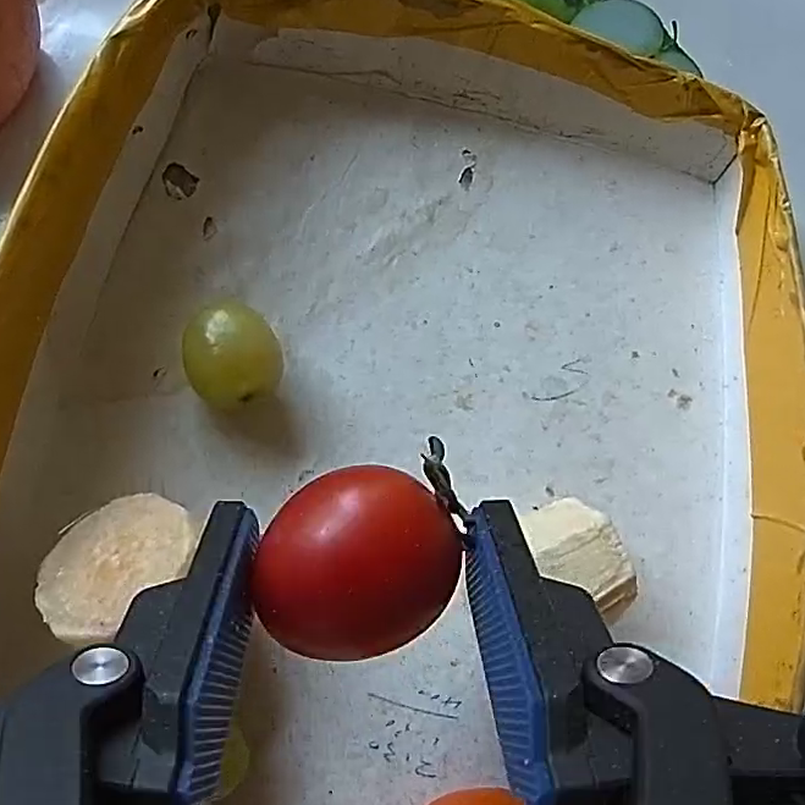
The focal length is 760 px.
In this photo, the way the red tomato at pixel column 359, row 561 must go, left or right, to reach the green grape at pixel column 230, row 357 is left.
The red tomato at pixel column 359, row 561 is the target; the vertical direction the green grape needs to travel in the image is down.
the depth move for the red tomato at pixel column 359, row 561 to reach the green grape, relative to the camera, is farther
